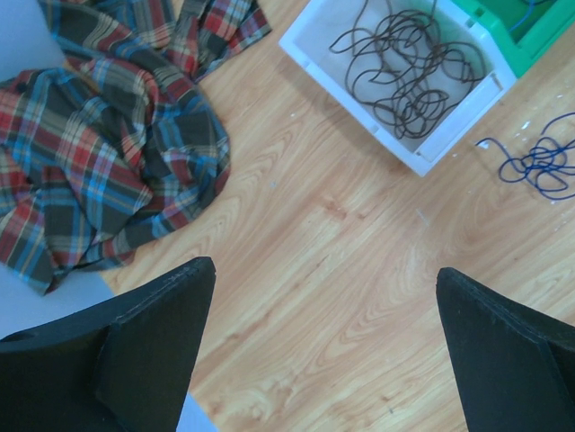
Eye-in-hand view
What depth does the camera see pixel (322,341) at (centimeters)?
45.3
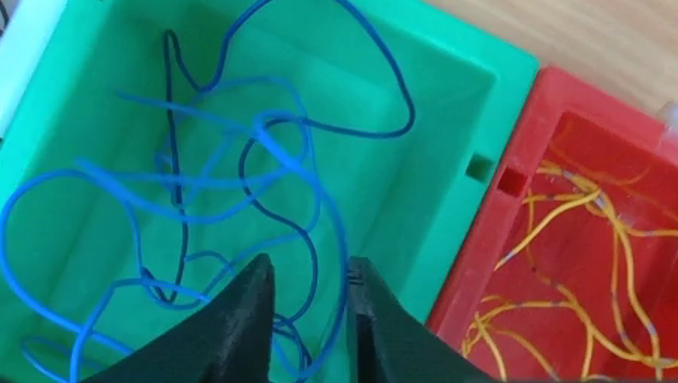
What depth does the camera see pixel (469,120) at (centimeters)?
18.2
